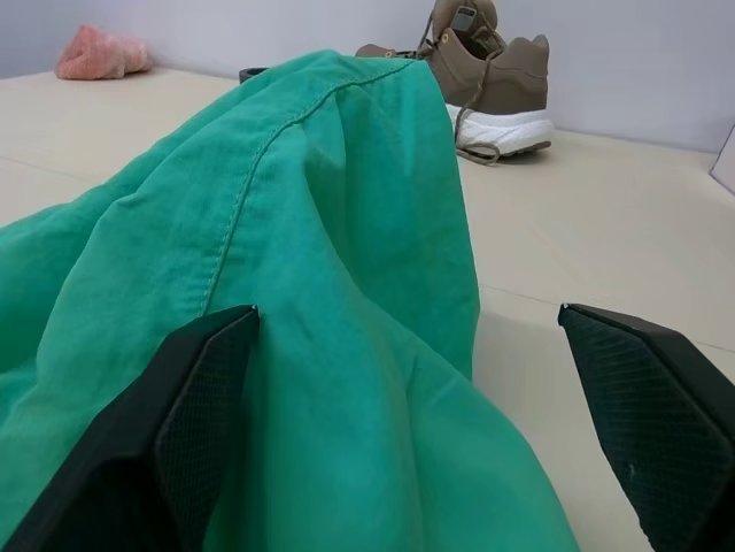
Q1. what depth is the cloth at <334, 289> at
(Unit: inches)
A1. 4.1

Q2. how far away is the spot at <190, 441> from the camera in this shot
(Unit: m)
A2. 0.067

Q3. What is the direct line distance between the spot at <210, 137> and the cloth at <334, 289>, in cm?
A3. 5.8

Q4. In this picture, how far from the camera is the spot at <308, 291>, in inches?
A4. 4.1

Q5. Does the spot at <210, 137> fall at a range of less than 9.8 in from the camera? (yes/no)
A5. Yes.

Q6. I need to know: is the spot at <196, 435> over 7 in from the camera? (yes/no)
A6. No.

